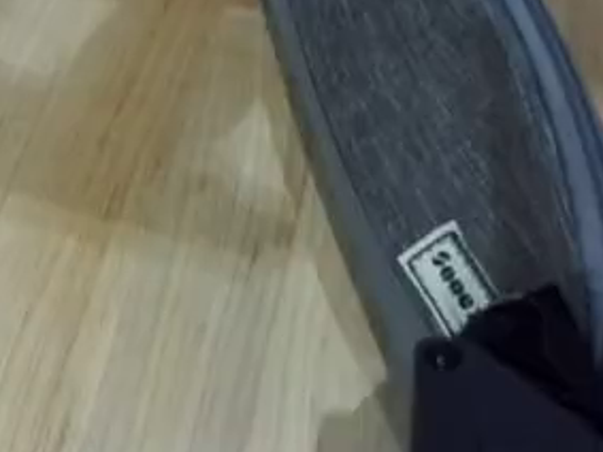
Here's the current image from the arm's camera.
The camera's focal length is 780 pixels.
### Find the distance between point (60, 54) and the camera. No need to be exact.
29 cm

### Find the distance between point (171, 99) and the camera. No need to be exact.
28 cm

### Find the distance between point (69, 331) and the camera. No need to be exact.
24 cm

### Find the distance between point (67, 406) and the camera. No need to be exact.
23 cm

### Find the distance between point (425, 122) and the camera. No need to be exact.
22 cm

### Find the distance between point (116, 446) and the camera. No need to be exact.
23 cm

